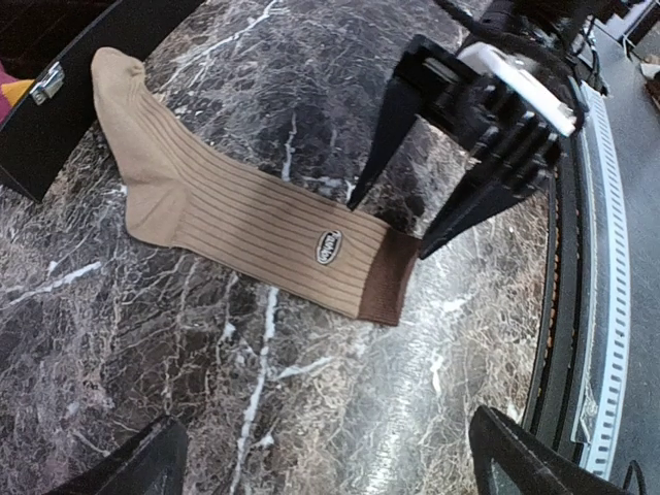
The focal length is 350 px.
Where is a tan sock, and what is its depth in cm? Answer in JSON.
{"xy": [200, 201], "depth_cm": 23.2}
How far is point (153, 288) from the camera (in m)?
0.21
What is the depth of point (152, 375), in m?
0.19
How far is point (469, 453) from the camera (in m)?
0.20
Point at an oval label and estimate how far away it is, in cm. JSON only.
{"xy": [328, 246], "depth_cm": 23.6}
